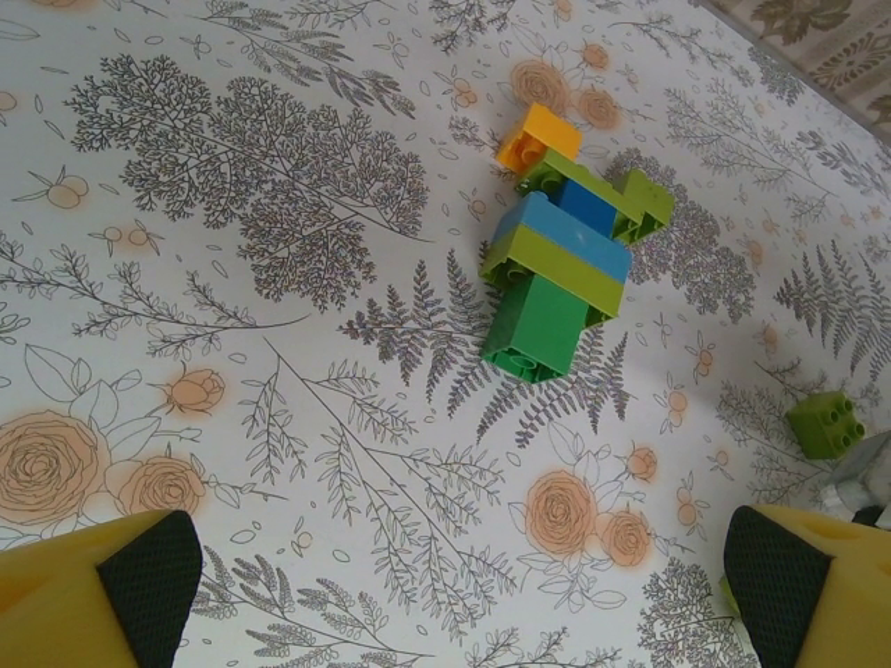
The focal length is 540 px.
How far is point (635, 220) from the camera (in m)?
0.28
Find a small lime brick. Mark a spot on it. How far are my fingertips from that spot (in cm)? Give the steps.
Where the fingertips would meet: pixel (460, 533), depth ~ 9.4 cm
Small lime brick: pixel (824, 422), depth ~ 31.9 cm
Forward = object depth - fingertip depth = 31.9 - 9.4 = 22.5 cm
Right of the fingertips ~ 22.1 cm
Down from the fingertips ~ 1.8 cm
Total distance = sqrt(forward**2 + right**2 + down**2) = sqrt(22.5**2 + 22.1**2 + 1.8**2) = 31.6 cm
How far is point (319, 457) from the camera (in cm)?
22.7
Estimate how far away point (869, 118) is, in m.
0.46
